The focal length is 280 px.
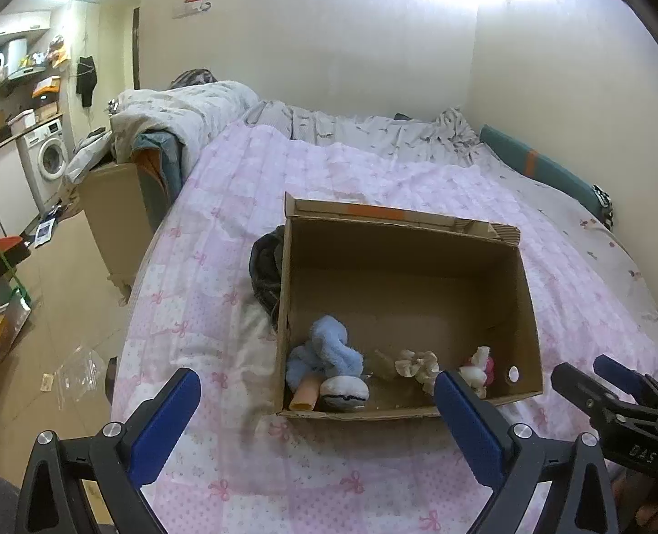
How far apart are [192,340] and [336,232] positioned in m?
0.213

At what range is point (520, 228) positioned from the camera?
0.663 m

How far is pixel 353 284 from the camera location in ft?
1.170

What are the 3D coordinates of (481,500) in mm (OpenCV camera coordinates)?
(167, 240, 183)

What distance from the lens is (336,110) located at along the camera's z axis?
5.030 ft

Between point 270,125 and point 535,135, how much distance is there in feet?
4.273

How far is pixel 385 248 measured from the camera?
1.029ft

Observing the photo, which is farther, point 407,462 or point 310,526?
point 407,462

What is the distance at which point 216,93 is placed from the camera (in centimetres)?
87.4

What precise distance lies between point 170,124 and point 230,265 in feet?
1.047

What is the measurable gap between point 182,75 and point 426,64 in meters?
1.407

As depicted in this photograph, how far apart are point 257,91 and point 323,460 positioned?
1731mm

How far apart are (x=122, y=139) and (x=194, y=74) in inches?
32.90

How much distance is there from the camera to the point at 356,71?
4.552 ft

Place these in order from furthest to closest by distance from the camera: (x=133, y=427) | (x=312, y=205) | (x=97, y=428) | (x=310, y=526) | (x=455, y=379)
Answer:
(x=97, y=428), (x=312, y=205), (x=310, y=526), (x=455, y=379), (x=133, y=427)

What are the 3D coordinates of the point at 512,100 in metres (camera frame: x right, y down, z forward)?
(1.051, -0.976, 1.133)

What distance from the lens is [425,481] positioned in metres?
0.211

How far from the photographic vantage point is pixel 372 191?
652 millimetres

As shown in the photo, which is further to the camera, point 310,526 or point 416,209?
point 416,209

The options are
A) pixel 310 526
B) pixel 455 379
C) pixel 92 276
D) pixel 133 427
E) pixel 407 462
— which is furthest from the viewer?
pixel 92 276

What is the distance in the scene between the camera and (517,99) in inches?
42.96

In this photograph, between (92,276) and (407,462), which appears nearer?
(407,462)

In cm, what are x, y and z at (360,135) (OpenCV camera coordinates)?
(13.2, -54.6, 106.5)
